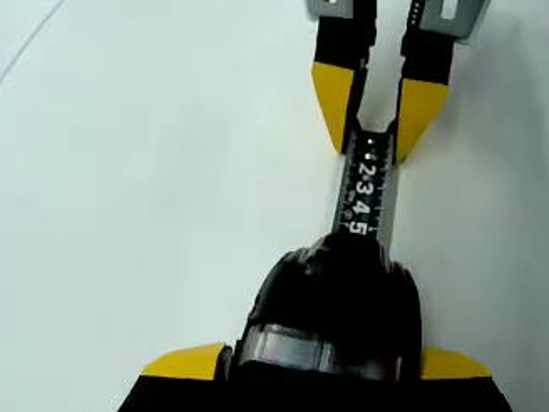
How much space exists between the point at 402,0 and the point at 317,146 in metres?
0.157

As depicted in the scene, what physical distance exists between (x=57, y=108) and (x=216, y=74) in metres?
0.149

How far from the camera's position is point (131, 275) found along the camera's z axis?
0.179 metres

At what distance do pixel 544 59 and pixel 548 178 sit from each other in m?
0.109

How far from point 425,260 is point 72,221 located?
0.206 m

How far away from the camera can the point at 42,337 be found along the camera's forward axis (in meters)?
0.172

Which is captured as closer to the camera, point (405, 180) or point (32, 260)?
point (405, 180)

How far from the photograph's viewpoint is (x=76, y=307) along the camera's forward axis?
0.177m

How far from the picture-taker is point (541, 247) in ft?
0.469

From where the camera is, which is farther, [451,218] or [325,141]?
[325,141]

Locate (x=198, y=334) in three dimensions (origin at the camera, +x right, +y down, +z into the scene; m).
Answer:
(-0.038, 0.061, 0.160)

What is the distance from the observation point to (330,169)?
0.183 metres

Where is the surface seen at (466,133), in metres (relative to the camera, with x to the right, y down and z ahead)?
(0.108, -0.041, 0.177)

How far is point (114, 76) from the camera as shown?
252 mm

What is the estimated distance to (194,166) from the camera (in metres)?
0.200

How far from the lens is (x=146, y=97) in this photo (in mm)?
232

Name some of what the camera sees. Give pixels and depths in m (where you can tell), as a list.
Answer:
- blade (365,191): 0.167 m
- case (323,355)

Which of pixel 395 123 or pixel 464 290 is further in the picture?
pixel 395 123
